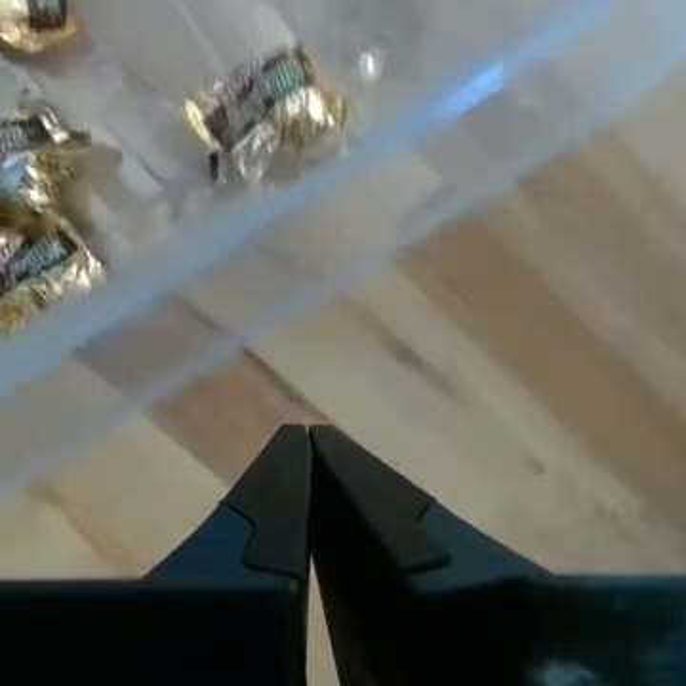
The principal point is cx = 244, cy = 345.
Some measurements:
camera frame is x forward, y left, z up. where is the gold-wrapped candy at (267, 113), in cm?
20.4, -0.4, 7.6
